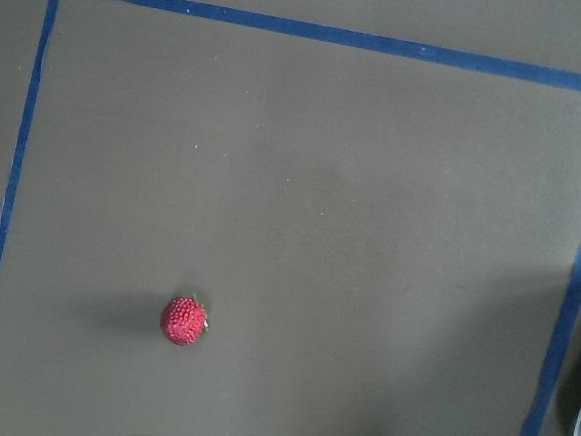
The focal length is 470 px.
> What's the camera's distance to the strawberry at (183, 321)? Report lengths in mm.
315 mm.
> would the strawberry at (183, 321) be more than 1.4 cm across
Yep.
